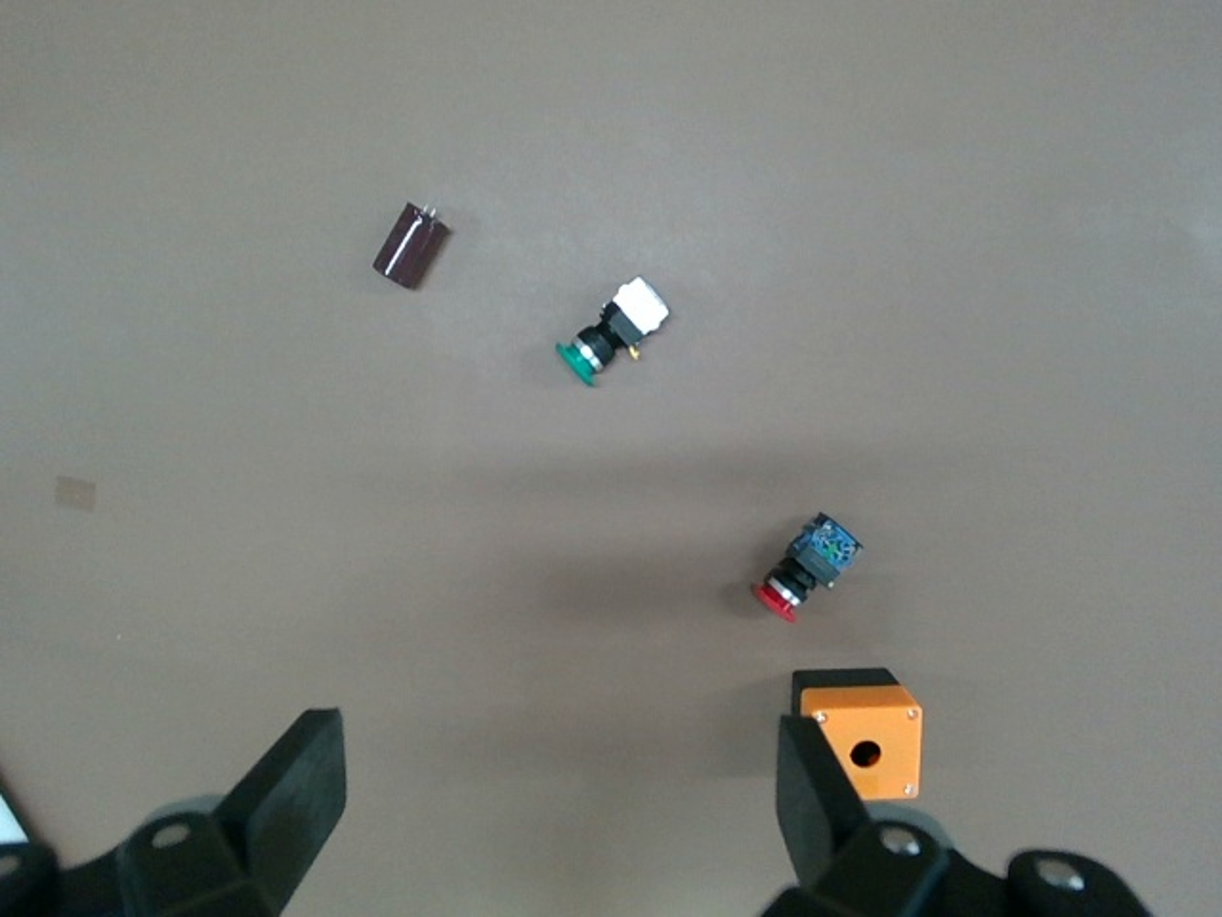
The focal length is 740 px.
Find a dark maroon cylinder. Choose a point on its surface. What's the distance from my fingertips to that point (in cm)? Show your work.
Where the fingertips would meet: at (567, 730), depth ≈ 16.4 cm
Dark maroon cylinder: at (413, 243), depth ≈ 49.7 cm
Forward = object depth − fingertip depth = 49.7 − 16.4 = 33.3 cm
Right of the fingertips ≈ -12.6 cm
Down from the fingertips ≈ -20.7 cm
Distance = √(forward² + right² + down²) = √(33.3² + (-12.6)² + (-20.7)²) = 41.2 cm
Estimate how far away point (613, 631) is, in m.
0.567
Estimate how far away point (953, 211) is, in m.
0.515
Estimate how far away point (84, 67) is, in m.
0.502
